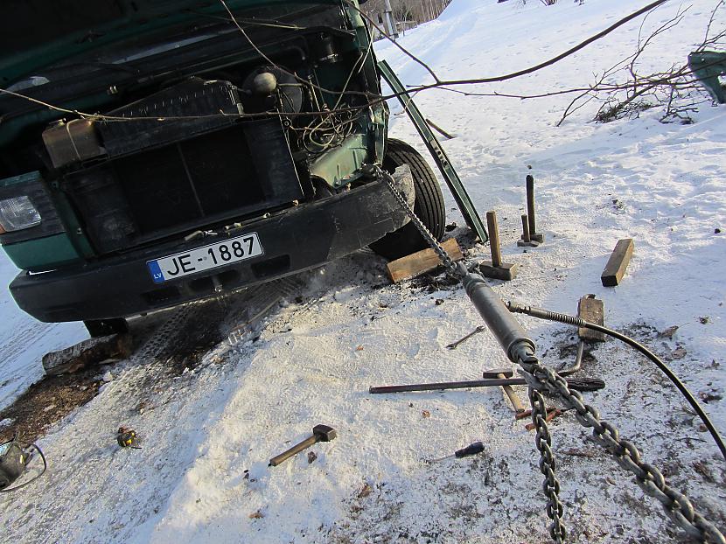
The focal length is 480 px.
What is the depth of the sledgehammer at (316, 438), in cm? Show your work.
Edge pixels: (269, 461), (336, 430)
True span across the view ≈ 35.5 cm
Span in pixels = √((336 − 269)² + (461 − 430)²) = 74 px
Distance from the camera = focal length × true span / span in pixels = 480 × 35.5 / 74 = 230.3 cm
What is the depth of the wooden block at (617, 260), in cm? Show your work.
Edge pixels: (629, 238), (607, 287)
True span across the view ≈ 34.0 cm
Span in pixels = √((629 − 607)² + (287 − 238)²) = 54 px
Distance from the camera = focal length × true span / span in pixels = 480 × 34.0 / 54 = 302.2 cm
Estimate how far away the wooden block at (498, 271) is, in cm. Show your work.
Edge pixels: (479, 268), (517, 273)
True span across the view ≈ 27.1 cm
Span in pixels = √((517 − 479)² + (273 − 268)²) = 38 px
Distance from the camera = focal length × true span / span in pixels = 480 × 27.1 / 38 = 342.3 cm
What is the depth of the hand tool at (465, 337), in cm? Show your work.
Edge pixels: (447, 348), (484, 326)
True span across the view ≈ 25.5 cm
Span in pixels = √((484 − 447)² + (348 − 326)²) = 43 px
Distance from the camera = focal length × true span / span in pixels = 480 × 25.5 / 43 = 284.7 cm
